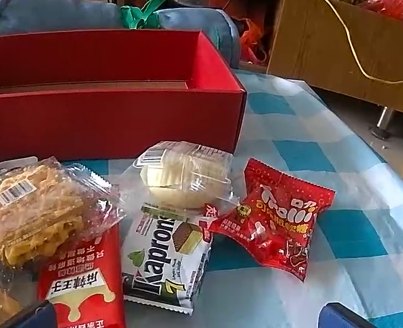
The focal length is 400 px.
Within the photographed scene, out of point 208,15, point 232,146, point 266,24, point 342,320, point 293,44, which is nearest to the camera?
point 342,320

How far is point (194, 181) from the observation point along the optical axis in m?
0.280

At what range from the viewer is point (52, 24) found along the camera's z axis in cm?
47.4

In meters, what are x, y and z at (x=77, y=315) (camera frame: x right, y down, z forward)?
(-0.071, 0.086, 0.210)

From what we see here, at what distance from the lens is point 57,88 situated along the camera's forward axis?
0.472m

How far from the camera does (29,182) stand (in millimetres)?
266

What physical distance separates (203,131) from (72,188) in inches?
5.62

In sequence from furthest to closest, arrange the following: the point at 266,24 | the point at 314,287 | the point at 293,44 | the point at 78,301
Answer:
the point at 266,24 > the point at 293,44 > the point at 314,287 > the point at 78,301

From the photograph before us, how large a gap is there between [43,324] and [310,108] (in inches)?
17.60

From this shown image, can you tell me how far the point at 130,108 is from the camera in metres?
0.337

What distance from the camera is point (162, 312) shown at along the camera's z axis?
24.1 cm

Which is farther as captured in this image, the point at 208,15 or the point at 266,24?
the point at 266,24

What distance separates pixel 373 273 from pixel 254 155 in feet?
0.542

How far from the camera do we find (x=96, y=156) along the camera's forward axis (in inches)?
14.05

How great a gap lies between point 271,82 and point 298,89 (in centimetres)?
4.3

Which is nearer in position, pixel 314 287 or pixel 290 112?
pixel 314 287

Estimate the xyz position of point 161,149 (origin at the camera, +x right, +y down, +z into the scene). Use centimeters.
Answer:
(-2.9, -1.1, 29.3)

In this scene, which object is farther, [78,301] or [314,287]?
[314,287]

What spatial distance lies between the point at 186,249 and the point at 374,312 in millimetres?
147

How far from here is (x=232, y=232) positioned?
0.929ft

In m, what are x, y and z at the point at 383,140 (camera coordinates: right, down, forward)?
(0.552, -0.083, 1.130)

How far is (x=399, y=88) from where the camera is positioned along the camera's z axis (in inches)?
37.57

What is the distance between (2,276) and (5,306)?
0.068 ft
